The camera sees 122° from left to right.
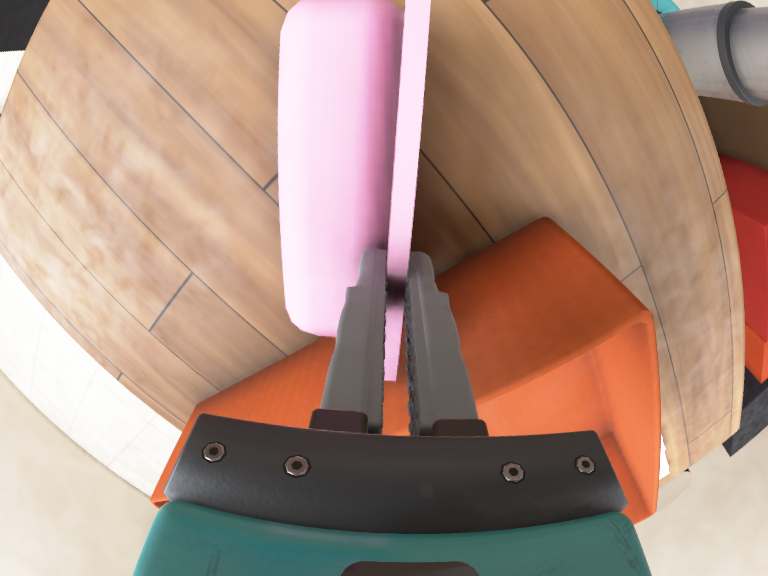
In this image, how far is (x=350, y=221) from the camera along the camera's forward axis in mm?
158

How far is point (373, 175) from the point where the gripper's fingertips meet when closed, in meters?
0.044

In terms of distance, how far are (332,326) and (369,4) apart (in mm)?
154

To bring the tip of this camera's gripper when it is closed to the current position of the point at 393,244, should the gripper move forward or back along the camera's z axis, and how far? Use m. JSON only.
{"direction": "back", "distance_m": 0.032}

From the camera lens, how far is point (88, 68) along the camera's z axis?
0.545 ft

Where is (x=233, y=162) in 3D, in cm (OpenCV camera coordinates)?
(-9.7, -8.1, 20.8)

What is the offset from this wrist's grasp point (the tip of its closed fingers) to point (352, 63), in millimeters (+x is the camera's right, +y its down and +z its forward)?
(-18, -80, -43)

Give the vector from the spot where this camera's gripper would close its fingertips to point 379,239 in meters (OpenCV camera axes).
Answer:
(-0.007, -0.013, -0.002)

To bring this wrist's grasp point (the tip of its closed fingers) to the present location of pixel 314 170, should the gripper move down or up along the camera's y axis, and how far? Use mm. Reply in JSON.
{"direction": "up", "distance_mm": 40}

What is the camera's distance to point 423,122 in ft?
0.641

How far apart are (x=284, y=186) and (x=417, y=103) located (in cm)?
7.5

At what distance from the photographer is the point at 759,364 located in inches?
35.80

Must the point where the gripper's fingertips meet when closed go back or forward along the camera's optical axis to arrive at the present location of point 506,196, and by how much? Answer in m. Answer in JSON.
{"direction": "forward", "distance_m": 0.048}

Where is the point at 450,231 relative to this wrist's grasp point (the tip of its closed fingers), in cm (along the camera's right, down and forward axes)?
(3.8, -2.7, 6.1)

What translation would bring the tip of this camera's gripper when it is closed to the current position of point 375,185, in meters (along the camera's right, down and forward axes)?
(-0.009, -0.034, -0.016)

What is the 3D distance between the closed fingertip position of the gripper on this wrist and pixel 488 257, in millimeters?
79

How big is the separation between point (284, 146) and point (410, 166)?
0.205 feet

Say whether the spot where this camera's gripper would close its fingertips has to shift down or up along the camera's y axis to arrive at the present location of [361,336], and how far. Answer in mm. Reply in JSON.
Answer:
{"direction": "down", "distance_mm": 24}

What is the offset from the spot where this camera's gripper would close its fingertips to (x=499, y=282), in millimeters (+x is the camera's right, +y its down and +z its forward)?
(58, 7, 23)

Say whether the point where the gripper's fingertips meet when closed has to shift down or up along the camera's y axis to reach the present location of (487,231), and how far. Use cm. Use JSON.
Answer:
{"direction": "up", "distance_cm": 2.7}
